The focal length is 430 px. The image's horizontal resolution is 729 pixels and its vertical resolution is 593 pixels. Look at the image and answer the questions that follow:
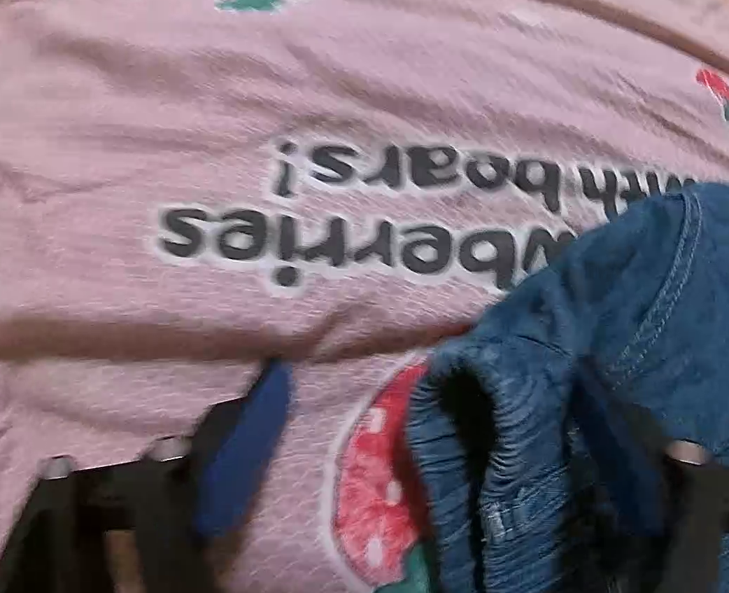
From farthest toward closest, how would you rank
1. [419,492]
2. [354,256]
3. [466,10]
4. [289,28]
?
1. [466,10]
2. [289,28]
3. [354,256]
4. [419,492]

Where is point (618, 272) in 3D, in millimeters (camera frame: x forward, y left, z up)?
(119, -79, 6)

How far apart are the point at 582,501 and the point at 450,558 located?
35 millimetres

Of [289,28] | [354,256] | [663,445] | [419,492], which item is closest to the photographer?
[663,445]

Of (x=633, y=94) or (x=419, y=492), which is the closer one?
(x=419, y=492)

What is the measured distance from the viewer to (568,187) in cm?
14.5

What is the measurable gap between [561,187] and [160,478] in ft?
0.506

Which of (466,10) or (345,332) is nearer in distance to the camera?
(345,332)

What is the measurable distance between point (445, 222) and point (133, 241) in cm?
10.0

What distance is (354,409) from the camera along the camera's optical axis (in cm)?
11.8

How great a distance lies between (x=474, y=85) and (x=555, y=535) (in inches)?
6.31

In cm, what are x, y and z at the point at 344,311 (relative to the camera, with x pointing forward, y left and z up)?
(12.2, 0.6, -0.4)

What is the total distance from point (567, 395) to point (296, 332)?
7.4 cm

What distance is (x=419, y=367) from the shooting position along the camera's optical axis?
0.123m

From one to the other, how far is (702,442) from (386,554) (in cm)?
9.9

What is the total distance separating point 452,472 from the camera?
3.66 inches

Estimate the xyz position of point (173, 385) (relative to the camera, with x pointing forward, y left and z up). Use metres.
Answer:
(0.115, 0.056, -0.026)

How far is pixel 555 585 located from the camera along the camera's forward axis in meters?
0.079

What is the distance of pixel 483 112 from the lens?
0.493 feet

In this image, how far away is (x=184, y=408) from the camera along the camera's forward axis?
0.369ft

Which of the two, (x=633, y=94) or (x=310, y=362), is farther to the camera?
(x=633, y=94)

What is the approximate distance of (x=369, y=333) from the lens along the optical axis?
123 mm

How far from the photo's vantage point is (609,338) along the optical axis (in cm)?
11.4
